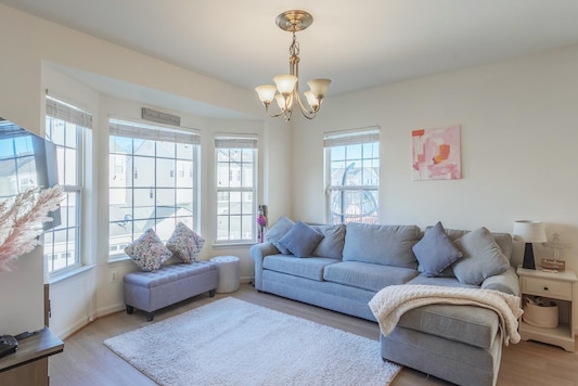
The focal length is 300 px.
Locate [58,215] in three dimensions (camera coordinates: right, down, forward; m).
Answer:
(-1.74, 0.17, 2.24)

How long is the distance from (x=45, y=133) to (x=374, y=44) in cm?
297

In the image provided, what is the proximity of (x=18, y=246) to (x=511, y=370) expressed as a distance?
3080 mm

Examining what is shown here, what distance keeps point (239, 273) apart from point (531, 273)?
325 centimetres

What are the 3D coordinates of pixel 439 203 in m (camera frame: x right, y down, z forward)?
(1.77, 0.12, 3.55)

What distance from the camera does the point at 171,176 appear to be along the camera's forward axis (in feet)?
13.1

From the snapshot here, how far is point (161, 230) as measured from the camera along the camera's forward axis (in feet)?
12.8

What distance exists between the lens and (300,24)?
7.97 feet

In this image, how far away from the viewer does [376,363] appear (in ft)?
7.51

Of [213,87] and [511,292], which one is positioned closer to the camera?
[511,292]

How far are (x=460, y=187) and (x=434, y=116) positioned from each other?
0.88 metres

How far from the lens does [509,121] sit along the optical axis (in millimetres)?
3167

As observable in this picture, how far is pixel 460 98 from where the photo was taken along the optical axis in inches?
135

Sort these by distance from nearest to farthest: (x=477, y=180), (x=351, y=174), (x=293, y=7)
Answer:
(x=293, y=7), (x=477, y=180), (x=351, y=174)

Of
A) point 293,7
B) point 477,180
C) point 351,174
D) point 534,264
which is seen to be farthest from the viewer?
point 351,174

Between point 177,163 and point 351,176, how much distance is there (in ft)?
7.94

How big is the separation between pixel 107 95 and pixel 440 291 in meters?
3.75

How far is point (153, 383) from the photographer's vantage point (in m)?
2.06

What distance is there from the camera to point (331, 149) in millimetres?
4518

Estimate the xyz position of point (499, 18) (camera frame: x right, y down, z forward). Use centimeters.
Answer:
(165, -137, 242)

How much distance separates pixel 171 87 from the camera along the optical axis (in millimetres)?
3303

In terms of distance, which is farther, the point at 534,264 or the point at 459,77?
the point at 459,77

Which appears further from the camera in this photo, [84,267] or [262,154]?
[262,154]
